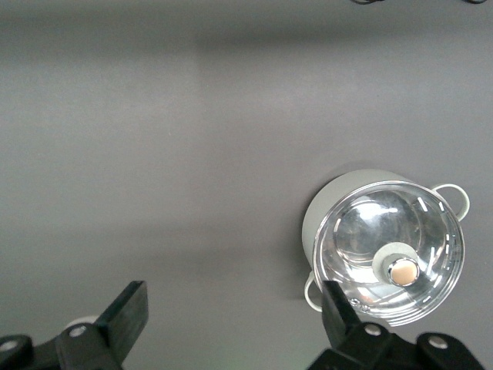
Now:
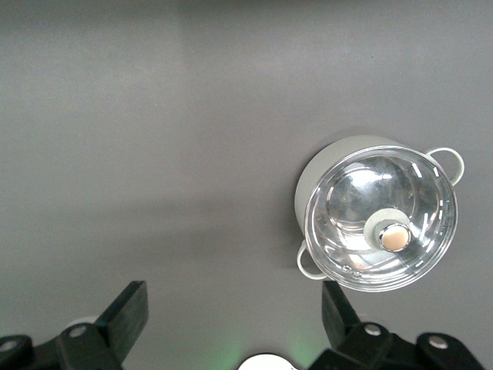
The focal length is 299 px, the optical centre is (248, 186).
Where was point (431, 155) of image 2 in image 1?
[437, 191]
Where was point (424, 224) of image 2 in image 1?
[431, 258]
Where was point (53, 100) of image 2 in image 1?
[71, 127]
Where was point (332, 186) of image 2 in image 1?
[339, 218]
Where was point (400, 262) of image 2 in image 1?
[407, 296]
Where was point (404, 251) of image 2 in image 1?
[412, 286]
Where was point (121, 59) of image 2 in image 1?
[139, 91]
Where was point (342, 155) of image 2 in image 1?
[350, 188]
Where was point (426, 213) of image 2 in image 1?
[432, 247]
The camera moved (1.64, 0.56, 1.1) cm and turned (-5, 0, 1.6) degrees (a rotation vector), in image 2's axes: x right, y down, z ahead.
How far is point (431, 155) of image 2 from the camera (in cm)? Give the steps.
In image 1: (437, 191)
Lens distortion: small
With the camera's turn undone = (437, 191) rotated by (5, 0, -1.6) degrees = (437, 160)
Parallax in x = 437 − 431 = 6 px, too small to triangulate
Estimated depth ≈ 56.0 cm
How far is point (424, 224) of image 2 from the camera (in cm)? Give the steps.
In image 1: (431, 258)
Lens distortion: small
With the camera's turn undone = (431, 258) rotated by (5, 0, -1.6) degrees = (430, 226)
Parallax in x = 430 − 424 = 6 px, too small to triangulate
Estimated depth ≈ 52.0 cm
